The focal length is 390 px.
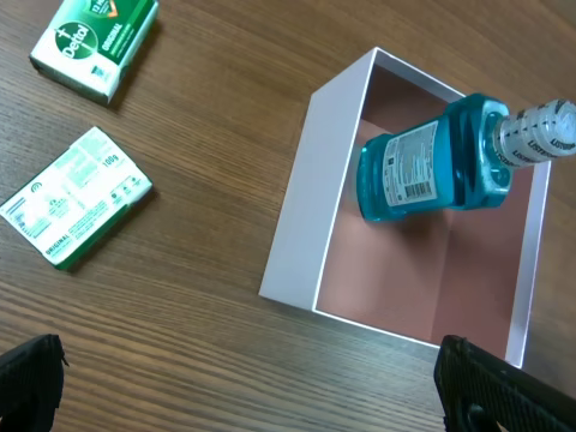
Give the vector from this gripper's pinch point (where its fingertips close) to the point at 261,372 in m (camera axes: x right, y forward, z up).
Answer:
(-0.012, 0.223, -0.094)

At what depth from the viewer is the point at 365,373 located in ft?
1.183

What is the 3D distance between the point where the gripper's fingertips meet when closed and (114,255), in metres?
0.218

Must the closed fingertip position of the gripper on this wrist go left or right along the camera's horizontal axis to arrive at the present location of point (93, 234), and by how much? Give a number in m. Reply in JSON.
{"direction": "left", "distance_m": 0.120}

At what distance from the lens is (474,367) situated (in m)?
0.083

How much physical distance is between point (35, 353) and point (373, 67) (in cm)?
28.9

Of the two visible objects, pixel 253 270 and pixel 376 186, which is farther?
pixel 376 186

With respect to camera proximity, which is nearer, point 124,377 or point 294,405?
point 124,377

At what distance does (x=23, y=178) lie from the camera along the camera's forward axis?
0.256 metres

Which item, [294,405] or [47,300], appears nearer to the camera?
[47,300]

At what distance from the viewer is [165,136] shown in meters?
0.301

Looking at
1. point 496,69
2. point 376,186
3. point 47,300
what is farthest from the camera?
point 496,69

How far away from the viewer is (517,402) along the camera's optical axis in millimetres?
71

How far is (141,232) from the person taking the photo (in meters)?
0.287

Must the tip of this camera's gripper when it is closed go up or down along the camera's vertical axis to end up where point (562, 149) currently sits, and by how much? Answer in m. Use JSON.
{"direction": "up", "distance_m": 0.070}

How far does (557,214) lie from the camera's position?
1.624 feet

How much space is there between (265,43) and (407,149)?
6.15 inches

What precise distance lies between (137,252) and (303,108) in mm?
193

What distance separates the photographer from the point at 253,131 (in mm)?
335

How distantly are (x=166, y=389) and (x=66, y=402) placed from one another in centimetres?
6.9

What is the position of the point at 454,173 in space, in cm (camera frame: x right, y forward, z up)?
(11.0, 27.1, 2.9)

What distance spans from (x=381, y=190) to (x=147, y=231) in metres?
0.195

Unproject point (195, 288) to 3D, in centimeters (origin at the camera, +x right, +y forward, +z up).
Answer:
(-7.3, 30.1, -5.7)

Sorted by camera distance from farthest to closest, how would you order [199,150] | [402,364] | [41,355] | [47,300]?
[402,364]
[199,150]
[47,300]
[41,355]

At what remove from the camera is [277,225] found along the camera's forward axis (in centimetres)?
33.6

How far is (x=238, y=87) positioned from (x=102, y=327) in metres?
0.221

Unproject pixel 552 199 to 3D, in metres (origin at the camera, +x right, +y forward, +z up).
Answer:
(0.315, 0.494, 0.020)
